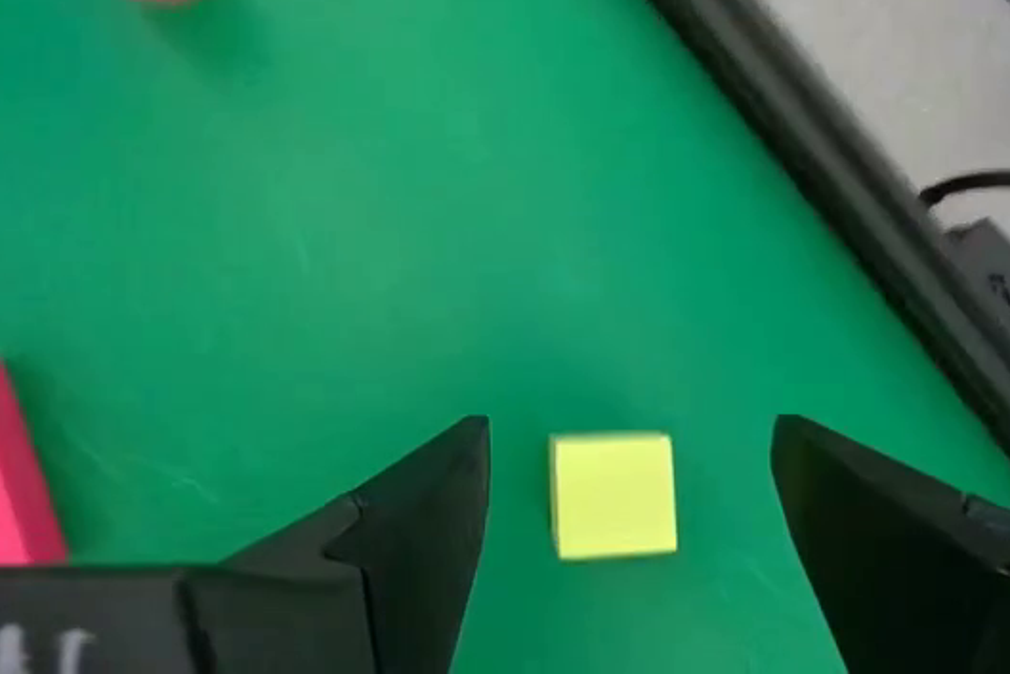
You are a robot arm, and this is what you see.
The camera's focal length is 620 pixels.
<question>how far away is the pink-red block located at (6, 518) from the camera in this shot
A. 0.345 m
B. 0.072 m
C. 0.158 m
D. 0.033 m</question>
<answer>C</answer>
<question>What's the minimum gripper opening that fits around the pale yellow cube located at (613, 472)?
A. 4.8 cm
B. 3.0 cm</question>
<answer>B</answer>
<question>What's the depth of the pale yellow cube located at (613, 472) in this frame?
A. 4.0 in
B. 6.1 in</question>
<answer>B</answer>
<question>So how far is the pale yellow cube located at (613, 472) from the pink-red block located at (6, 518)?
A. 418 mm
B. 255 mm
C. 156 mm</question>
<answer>C</answer>
